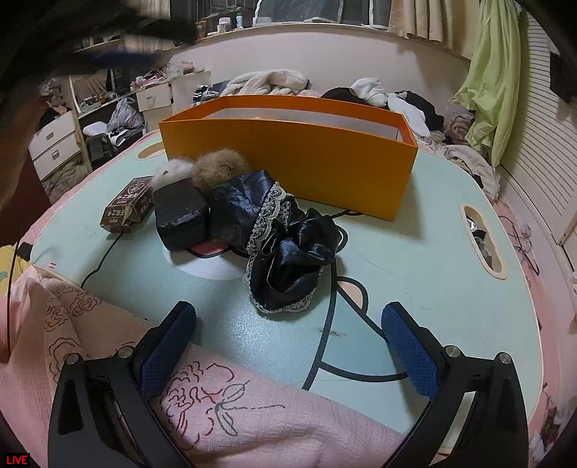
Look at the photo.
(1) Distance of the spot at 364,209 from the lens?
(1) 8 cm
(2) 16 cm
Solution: 2
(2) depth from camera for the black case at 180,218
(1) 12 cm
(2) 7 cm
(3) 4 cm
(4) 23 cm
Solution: 1
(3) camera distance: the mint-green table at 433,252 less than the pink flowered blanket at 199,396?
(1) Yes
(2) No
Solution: 2
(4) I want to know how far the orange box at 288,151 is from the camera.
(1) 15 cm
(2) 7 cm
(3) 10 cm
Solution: 1
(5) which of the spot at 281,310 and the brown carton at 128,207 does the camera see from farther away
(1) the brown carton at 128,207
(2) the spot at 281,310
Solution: 1
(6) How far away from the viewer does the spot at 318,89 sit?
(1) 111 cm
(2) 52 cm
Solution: 1
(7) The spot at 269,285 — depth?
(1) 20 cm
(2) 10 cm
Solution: 2
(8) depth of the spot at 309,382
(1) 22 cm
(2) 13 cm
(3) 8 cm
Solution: 3
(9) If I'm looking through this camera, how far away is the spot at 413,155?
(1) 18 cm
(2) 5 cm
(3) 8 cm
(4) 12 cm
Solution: 4
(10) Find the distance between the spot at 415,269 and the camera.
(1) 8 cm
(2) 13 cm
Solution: 2
